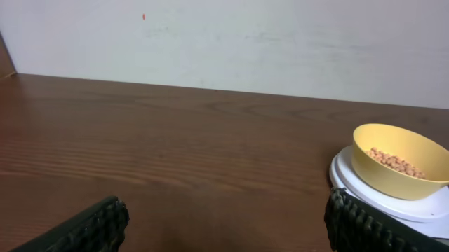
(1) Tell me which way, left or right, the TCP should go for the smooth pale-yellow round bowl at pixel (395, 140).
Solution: right
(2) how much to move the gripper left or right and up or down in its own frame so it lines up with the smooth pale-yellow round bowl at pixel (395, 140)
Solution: 252 mm to the right; 95 mm down
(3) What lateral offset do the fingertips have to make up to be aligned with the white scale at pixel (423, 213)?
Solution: 230 mm to the right
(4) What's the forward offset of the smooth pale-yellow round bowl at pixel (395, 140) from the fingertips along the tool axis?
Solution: 224 mm
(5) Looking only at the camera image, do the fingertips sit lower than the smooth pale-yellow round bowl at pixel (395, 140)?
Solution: yes
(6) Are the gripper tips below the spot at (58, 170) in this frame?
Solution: yes
